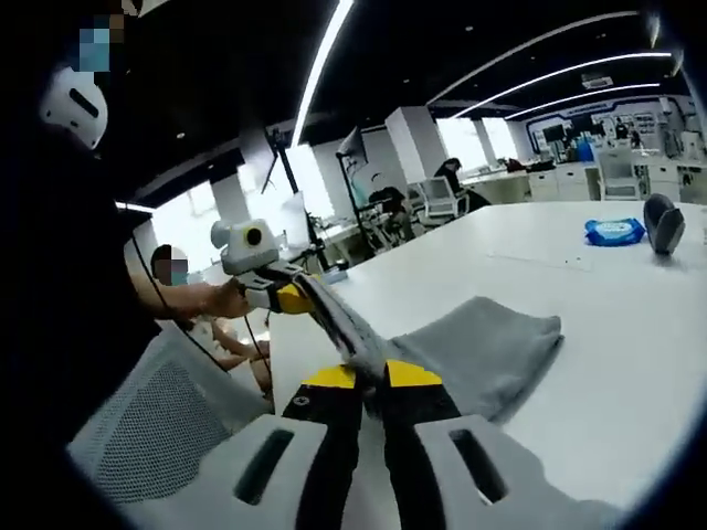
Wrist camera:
- the point at [233, 152] vs the point at [503, 294] farther: the point at [233, 152]
- depth to the point at [533, 120]: 4.83 metres
- shallower of the point at [421, 148] and the point at [228, 149]: the point at [228, 149]
- camera depth of the point at [317, 329]: 0.51 metres
- straight-line distance the point at [421, 148] to the point at [228, 149]: 3.67 metres
- the point at [224, 398] camera distance: 0.23 metres
